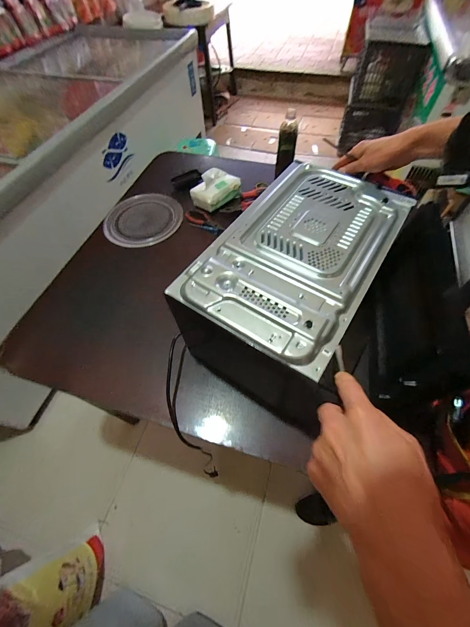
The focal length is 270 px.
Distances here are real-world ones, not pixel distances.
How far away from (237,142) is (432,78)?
1451mm

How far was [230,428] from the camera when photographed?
524 millimetres

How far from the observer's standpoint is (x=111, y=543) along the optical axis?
3.447 ft

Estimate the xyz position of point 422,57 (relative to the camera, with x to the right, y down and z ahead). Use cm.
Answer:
(132.4, -181.0, 187.7)

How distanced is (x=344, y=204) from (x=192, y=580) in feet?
4.502

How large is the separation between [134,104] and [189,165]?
0.898 metres

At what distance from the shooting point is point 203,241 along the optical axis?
0.815 metres

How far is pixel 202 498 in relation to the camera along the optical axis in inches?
48.54

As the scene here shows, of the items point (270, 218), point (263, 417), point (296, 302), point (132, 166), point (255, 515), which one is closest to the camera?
point (296, 302)

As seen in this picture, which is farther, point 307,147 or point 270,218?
point 307,147

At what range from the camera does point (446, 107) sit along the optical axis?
1.378m

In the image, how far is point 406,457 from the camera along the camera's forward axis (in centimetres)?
19.7

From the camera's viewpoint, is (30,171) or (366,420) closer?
(366,420)

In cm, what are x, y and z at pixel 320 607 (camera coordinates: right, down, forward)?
(31.5, 108.8, 98.3)

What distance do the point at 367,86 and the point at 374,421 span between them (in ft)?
8.171

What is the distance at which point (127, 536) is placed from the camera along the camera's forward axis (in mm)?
1078

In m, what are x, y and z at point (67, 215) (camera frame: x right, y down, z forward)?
(-0.808, -0.473, 1.285)

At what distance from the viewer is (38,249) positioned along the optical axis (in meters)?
1.211

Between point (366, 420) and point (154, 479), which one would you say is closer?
point (366, 420)

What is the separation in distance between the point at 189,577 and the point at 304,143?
9.413 feet

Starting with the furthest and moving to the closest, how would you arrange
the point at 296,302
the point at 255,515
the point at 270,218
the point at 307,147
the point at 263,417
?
the point at 307,147
the point at 255,515
the point at 263,417
the point at 270,218
the point at 296,302

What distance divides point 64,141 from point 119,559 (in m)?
1.728

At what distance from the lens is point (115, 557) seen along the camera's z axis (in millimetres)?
1021
